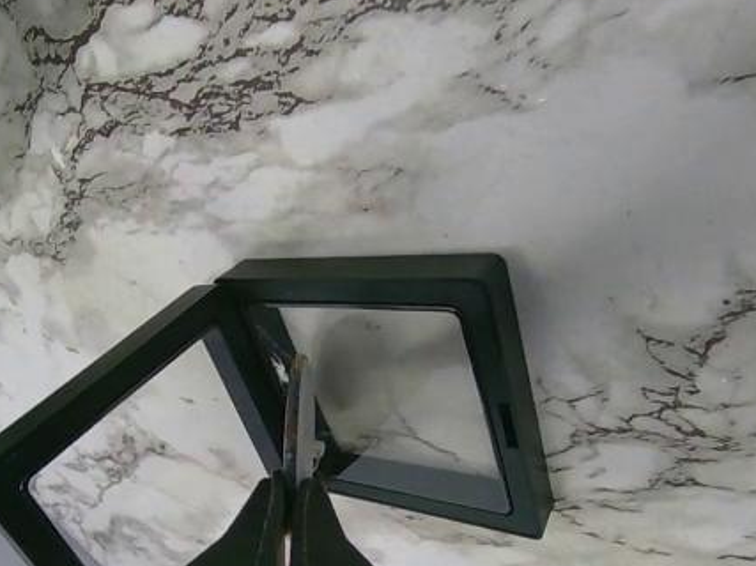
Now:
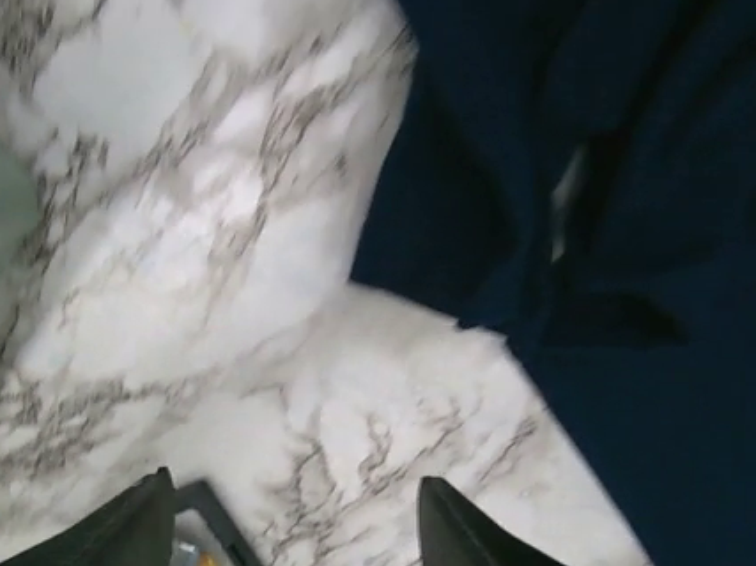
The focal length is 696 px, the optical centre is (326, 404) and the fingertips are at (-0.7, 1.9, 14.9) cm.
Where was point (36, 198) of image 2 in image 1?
out of view
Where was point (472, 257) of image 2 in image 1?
out of view
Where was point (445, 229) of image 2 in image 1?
out of view
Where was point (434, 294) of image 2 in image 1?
out of view
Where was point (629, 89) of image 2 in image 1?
out of view
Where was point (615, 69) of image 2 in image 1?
out of view
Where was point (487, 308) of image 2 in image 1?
out of view
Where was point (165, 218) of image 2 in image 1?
out of view
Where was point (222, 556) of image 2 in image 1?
[476, 411]
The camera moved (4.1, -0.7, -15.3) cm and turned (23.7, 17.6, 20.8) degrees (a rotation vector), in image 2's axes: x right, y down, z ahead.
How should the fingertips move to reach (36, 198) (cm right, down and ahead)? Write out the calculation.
Same point in image 1: out of view, so can't triangulate
Depth by eye ≈ 23.3 cm
Right of the camera = (x − centre x) × depth ÷ focal length = (36 − 326) × 23.3 ÷ 696 = -9.7 cm
Down from the camera = (y − centre y) × depth ÷ focal length = (198 − 404) × 23.3 ÷ 696 = -6.9 cm
Offset = (right, down, depth) − fingertips = (-9.7, -6.9, 23.3) − (-0.7, 1.9, 14.9) = (-9.0, -8.8, 8.4) cm
If I closed now, would that point be between the fingertips? no
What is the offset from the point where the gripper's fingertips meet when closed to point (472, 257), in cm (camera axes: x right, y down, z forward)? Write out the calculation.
Same point in image 1: out of view, so can't triangulate
Depth by eye ≈ 22.3 cm
Right of the camera = (x − centre x) × depth ÷ focal length = (472 − 326) × 22.3 ÷ 696 = 4.7 cm
Down from the camera = (y − centre y) × depth ÷ focal length = (257 − 404) × 22.3 ÷ 696 = -4.7 cm
Offset = (right, down, depth) − fingertips = (4.7, -4.7, 22.3) − (-0.7, 1.9, 14.9) = (5.4, -6.6, 7.4) cm
If I closed now, would that point be between the fingertips? no
